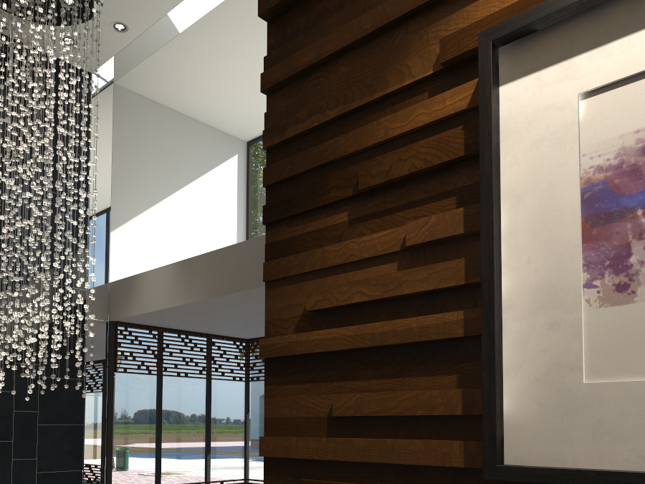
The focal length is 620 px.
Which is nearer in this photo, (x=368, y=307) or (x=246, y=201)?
(x=368, y=307)

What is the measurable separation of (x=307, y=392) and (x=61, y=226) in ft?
17.8

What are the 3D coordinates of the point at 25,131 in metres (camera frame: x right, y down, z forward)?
(-2.93, -1.06, 6.46)

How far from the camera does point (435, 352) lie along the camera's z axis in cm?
115

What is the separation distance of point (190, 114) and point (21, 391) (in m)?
4.65

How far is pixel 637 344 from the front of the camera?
0.90 m

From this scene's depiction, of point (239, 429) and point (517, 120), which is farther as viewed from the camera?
point (239, 429)

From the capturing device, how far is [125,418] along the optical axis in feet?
25.1

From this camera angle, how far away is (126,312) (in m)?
7.56

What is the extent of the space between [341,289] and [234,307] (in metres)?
5.78

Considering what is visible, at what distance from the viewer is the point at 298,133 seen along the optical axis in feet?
5.01

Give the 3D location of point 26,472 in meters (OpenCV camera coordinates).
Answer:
(-3.39, 2.57, 6.59)

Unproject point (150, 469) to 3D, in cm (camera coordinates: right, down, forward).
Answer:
(-230, 295, 773)

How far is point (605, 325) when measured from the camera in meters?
0.94

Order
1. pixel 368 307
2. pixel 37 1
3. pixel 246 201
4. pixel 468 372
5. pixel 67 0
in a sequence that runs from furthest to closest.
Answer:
pixel 246 201 > pixel 67 0 > pixel 37 1 > pixel 368 307 > pixel 468 372

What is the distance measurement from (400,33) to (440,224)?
432 mm

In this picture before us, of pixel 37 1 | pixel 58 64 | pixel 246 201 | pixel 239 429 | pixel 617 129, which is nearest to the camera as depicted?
pixel 617 129

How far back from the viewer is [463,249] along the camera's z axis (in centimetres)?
117

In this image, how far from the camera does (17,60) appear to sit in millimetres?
6733

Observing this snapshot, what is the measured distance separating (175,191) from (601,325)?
337 inches

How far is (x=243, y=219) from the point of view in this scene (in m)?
9.97

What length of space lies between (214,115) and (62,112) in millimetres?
3078

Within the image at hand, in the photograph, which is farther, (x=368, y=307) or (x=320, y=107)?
(x=320, y=107)
